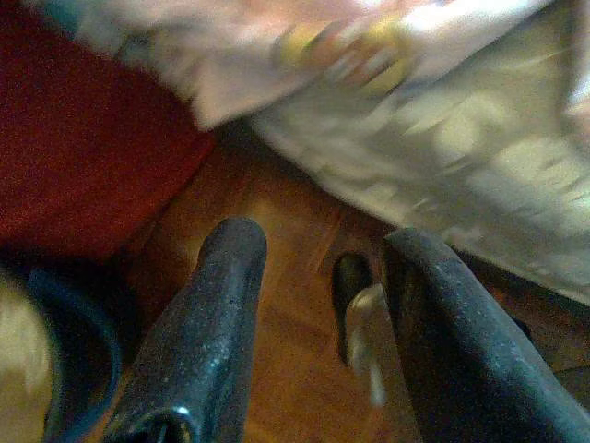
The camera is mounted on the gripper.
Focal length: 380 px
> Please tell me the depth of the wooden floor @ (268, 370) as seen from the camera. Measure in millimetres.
Approximately 664 millimetres.
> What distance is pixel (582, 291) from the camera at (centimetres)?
Looks like 40.5 centimetres.
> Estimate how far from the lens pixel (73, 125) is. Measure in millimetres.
The depth is 383 millimetres.
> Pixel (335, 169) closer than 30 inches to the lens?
yes
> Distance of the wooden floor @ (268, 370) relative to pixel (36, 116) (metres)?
That's roughly 0.519 metres.
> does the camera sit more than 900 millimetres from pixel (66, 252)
no
